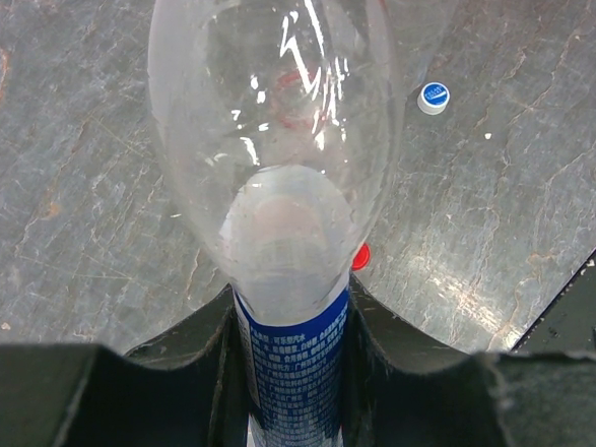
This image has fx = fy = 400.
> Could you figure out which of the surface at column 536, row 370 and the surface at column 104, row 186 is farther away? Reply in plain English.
The surface at column 104, row 186 lies farther out.
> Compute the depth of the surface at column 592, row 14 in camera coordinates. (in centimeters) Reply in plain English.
Somewhere near 43.5 centimeters.
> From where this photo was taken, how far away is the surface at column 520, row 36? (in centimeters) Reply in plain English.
The surface at column 520, row 36 sits about 43.5 centimeters away.
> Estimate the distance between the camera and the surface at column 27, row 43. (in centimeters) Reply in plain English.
Looks like 47.7 centimeters.
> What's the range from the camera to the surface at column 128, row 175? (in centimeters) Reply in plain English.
The depth is 43.1 centimeters.
